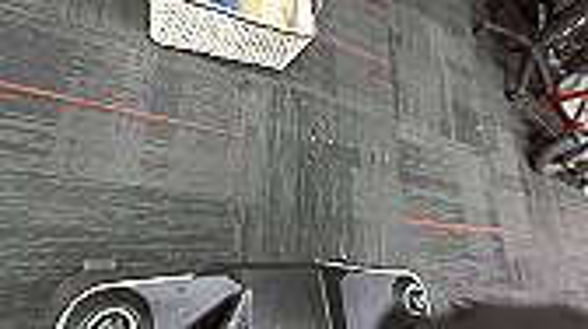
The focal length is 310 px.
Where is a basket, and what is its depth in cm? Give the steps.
Pixel: (204, 26)
Opposite edges: (152, 35), (313, 35)
Size in pixels = 313 - 152 = 161 px
Physical size ≈ 40.5 cm
Distance = focal length * physical size / size in pixels = 310 * 40.5 / 161 = 78.0 cm
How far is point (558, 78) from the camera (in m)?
2.015
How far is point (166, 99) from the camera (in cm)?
77.5
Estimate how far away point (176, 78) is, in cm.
80.1
